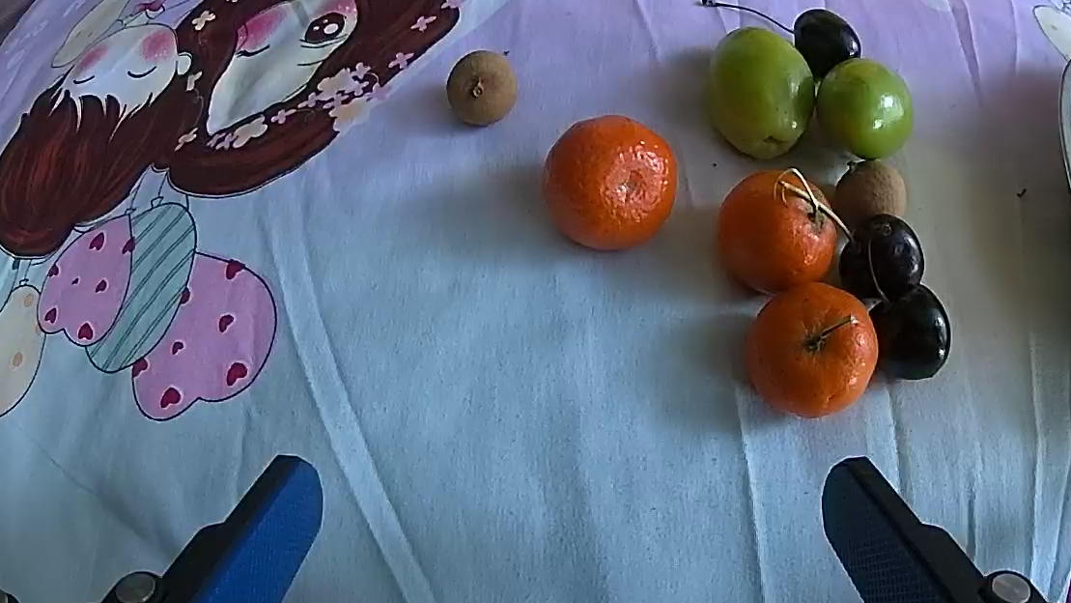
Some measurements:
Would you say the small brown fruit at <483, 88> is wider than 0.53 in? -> yes
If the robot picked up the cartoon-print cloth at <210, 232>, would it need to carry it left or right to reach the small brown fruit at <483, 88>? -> right
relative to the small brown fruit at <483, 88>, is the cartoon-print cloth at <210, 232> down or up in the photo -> down
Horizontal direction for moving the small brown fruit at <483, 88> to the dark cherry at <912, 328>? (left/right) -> right
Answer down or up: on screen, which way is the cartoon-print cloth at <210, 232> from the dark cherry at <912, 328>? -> up
